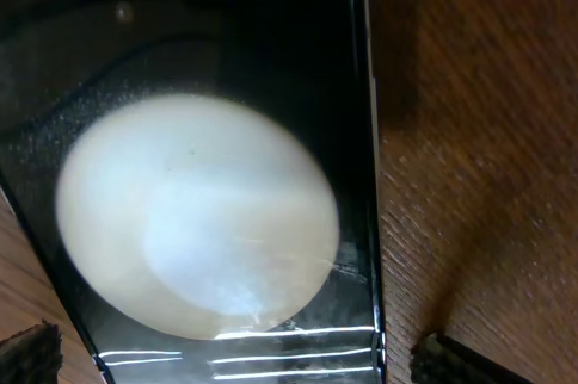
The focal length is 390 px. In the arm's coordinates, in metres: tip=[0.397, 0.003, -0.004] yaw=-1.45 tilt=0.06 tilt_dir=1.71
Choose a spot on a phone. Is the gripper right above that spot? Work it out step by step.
Phone: at (44, 63)
Going straight down, the gripper lands at: (241, 352)
Error right in the image ≈ -0.035 m
Error up in the image ≈ 0.066 m
Image right, in the arm's axes = (cos(yaw), sin(yaw)) = (cos(-1.45), sin(-1.45)) = (0.121, -0.993)
Image up, in the arm's axes = (-sin(yaw), cos(yaw)) = (0.993, 0.121)
Move = error right × image right + error up × image up = -0.035 × (0.121, -0.993) + 0.066 × (0.993, 0.121) = (0.061, 0.043) m
Goal = tip + move = (0.397, 0.003) + (0.061, 0.043) = (0.458, 0.046) m
Length of the move = √(0.061² + 0.043²) = 0.075 m
Lined up (within 0.02 m)? 0.075 ≥ 0.02, so no
